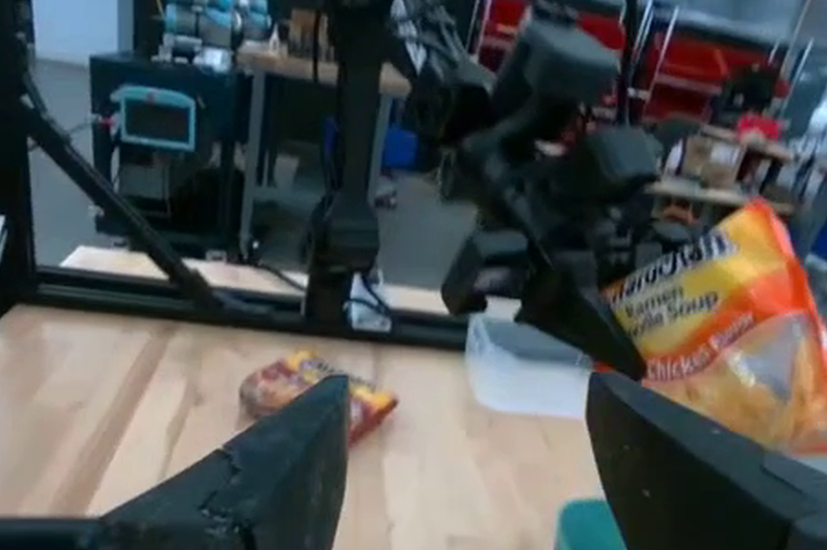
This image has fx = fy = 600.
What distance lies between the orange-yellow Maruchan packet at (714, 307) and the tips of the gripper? 22.3 cm
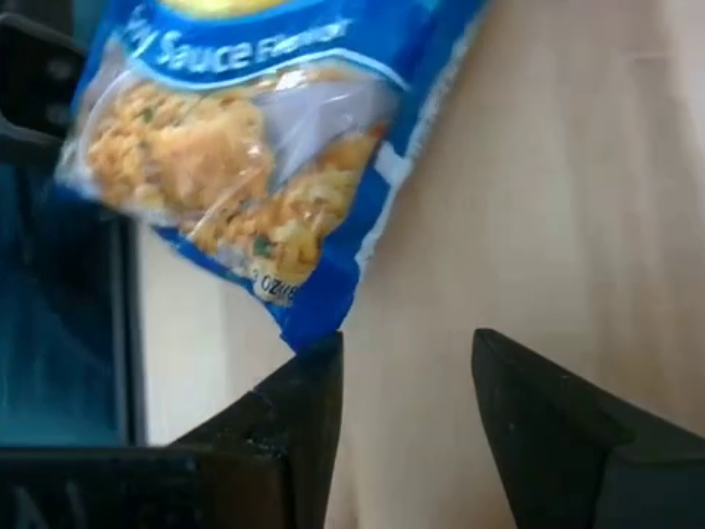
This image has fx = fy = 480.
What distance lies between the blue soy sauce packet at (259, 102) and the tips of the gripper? 6.6 cm
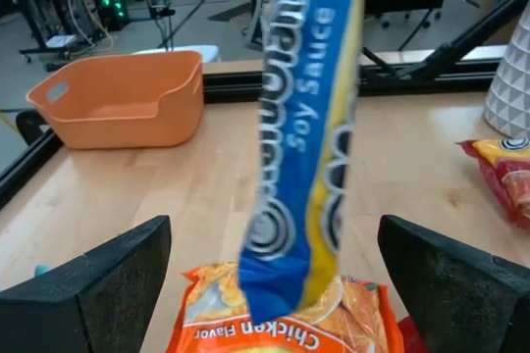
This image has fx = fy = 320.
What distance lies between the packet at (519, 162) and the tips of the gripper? 27.9 cm
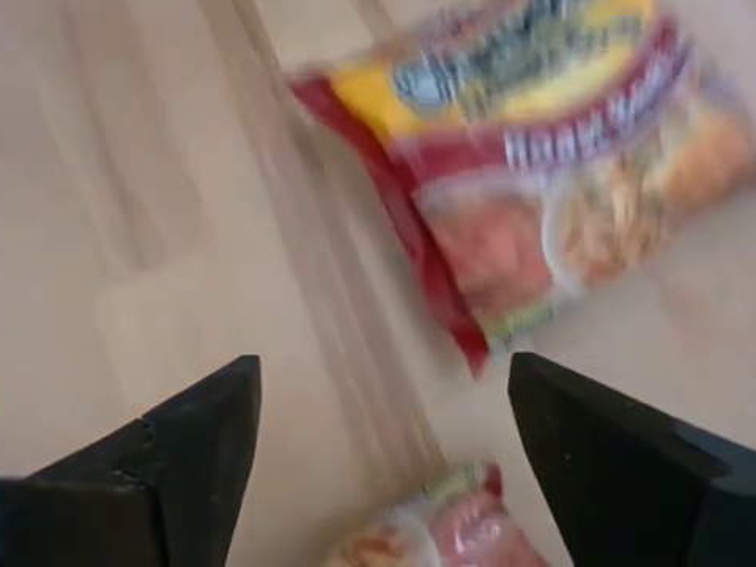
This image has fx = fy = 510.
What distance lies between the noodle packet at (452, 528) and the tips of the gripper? 6.4 cm
